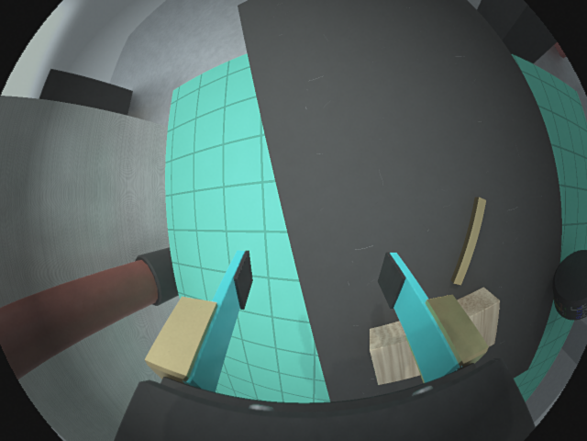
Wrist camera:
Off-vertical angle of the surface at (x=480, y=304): 0 deg
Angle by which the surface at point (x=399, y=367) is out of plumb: 90 deg
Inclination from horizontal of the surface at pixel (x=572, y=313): 64 deg
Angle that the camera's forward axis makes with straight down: 19 deg
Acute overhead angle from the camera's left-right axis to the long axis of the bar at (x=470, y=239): 77 deg
